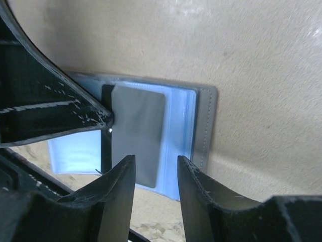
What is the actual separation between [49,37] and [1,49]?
8.3 cm

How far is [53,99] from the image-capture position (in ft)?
0.493

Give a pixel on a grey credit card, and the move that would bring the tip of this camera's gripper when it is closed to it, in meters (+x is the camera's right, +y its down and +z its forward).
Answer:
[137, 131], offset (-0.016, -0.020, 0.034)

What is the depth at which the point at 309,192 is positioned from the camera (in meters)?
0.148

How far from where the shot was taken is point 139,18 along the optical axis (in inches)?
6.23

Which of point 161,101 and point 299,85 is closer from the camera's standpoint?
point 299,85

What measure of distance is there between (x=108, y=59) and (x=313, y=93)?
5.80 inches

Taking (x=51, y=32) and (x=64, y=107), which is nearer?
(x=64, y=107)

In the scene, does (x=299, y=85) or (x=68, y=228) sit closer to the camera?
(x=68, y=228)

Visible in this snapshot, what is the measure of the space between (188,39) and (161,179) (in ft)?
0.375

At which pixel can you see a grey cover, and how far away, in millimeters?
(203, 126), 164 millimeters

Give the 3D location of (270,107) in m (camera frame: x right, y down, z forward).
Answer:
(0.071, -0.009, 0.142)

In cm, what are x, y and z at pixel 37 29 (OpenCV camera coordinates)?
(-11.5, -8.5, 20.2)

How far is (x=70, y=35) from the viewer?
0.188 m

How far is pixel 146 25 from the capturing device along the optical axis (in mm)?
158

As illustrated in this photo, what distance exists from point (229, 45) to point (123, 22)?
3.14 inches

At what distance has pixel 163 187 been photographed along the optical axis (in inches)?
7.51

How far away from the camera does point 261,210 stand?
3.3 cm

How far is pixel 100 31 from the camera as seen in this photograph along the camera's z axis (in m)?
0.175
